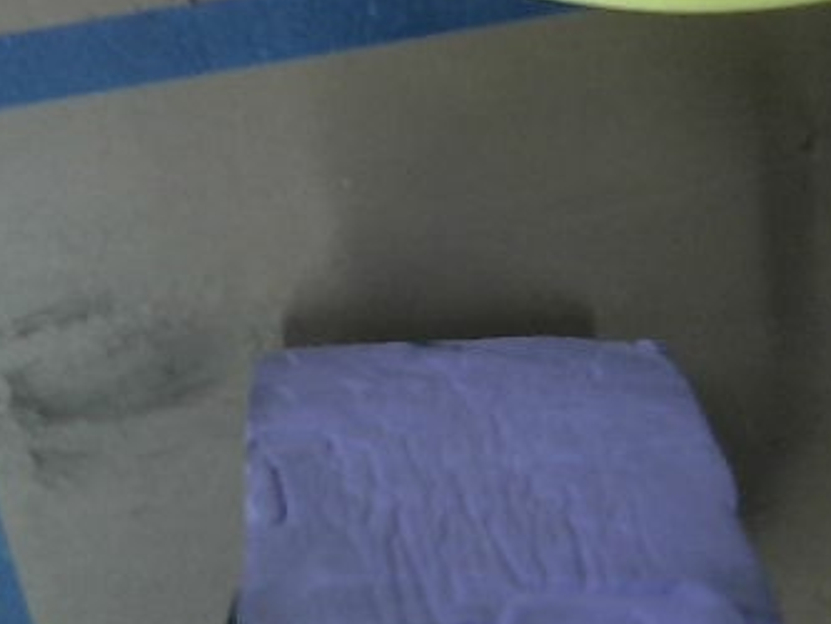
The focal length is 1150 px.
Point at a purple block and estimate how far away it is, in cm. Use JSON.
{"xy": [505, 607], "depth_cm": 12.2}
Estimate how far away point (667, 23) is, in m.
0.163
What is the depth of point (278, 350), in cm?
17.7
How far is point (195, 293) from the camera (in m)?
0.173
